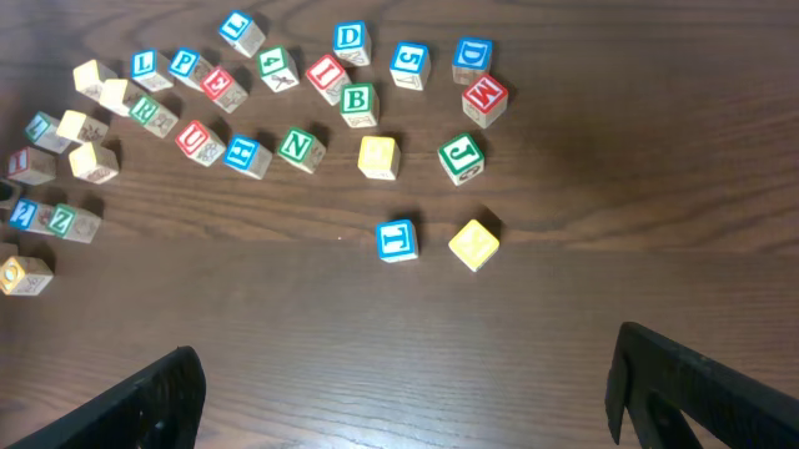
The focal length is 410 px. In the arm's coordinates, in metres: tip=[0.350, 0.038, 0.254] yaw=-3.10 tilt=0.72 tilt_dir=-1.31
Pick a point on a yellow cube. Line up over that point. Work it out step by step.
Yellow cube: at (472, 245)
Going straight down, the gripper lands at: (455, 344)
Error right in the image ≈ 0.018 m
Error up in the image ≈ 0.078 m
Image right, in the arm's axes = (cos(yaw), sin(yaw)) = (cos(-3.10), sin(-3.10)) = (-0.999, -0.042)
Image up, in the arm's axes = (-sin(yaw), cos(yaw)) = (0.042, -0.999)
Move = error right × image right + error up × image up = 0.018 × (-0.999, -0.042) + 0.078 × (0.042, -0.999) = (-0.015, -0.079) m
New position = tip + move = (0.350, 0.038) + (-0.015, -0.079) = (0.335, -0.041) m
Length of the move = √((-0.015)² + (-0.079)²) = 0.080 m
Already lined up (within 0.02 m)? 0.080 ≥ 0.02, so no
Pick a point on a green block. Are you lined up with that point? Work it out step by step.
Green block: at (462, 155)
Going straight down, the gripper lands at: (455, 344)
Error right in the image ≈ 0.013 m
Error up in the image ≈ 0.156 m
Image right, in the arm's axes = (cos(yaw), sin(yaw)) = (cos(-3.10), sin(-3.10)) = (-0.999, -0.042)
Image up, in the arm's axes = (-sin(yaw), cos(yaw)) = (0.042, -0.999)
Move = error right × image right + error up × image up = 0.013 × (-0.999, -0.042) + 0.156 × (0.042, -0.999) = (-0.006, -0.156) m
New position = tip + move = (0.350, 0.038) + (-0.006, -0.156) = (0.344, -0.118) m
Length of the move = √((-0.006)² + (-0.156)²) = 0.156 m
Lined up (within 0.02 m)? 0.156 ≥ 0.02, so no
